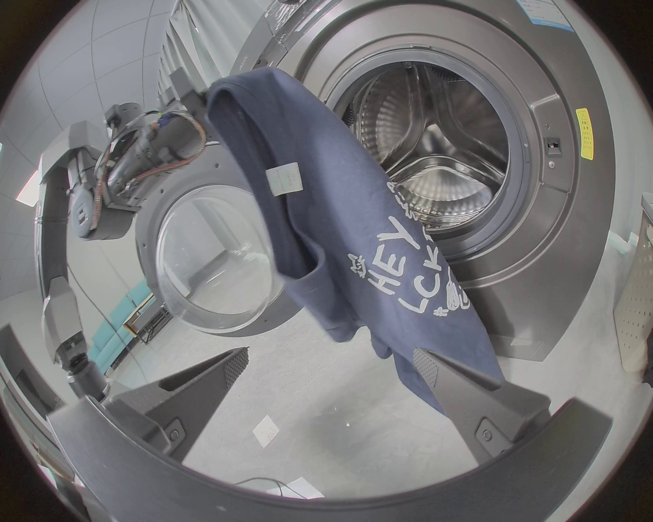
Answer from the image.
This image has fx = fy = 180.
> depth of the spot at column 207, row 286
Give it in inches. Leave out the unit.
14.3
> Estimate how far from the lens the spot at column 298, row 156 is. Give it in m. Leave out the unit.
0.163
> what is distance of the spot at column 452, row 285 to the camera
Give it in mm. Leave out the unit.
192
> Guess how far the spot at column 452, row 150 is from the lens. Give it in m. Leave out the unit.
0.350
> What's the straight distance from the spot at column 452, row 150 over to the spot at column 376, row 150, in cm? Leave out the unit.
23.6
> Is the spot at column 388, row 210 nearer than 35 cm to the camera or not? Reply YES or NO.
YES
